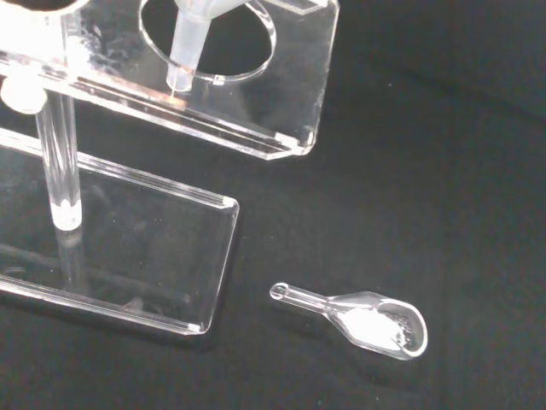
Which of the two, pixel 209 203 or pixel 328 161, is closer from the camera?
pixel 209 203

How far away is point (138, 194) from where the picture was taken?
0.34m

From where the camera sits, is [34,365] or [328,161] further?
[328,161]

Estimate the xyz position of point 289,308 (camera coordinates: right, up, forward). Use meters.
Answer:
(0.009, -0.067, 0.337)

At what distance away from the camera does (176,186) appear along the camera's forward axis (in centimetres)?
35.4

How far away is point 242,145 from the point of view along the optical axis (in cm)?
16.6

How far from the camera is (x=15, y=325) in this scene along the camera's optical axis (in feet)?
0.94

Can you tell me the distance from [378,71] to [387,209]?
14.1 cm

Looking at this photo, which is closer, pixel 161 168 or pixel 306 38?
pixel 306 38

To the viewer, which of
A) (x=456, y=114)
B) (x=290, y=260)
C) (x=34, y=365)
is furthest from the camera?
(x=456, y=114)

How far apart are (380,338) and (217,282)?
0.11 meters

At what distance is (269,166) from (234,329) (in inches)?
4.90

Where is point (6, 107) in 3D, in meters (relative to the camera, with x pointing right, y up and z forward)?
(-0.177, 0.065, 0.346)

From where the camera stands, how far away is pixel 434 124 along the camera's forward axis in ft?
1.49

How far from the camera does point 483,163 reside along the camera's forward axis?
0.45 metres

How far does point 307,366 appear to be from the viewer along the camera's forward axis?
1.062ft

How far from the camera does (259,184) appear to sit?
37.5 cm

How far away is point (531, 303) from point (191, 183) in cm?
26.9

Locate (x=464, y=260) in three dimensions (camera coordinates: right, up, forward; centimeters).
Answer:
(14.3, -4.2, 39.6)

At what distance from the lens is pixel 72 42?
0.527 ft

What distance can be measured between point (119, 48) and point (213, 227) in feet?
0.64

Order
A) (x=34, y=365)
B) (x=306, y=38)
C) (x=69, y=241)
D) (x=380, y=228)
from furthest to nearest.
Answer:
(x=380, y=228) > (x=69, y=241) > (x=34, y=365) > (x=306, y=38)

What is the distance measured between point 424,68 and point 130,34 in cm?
37.6
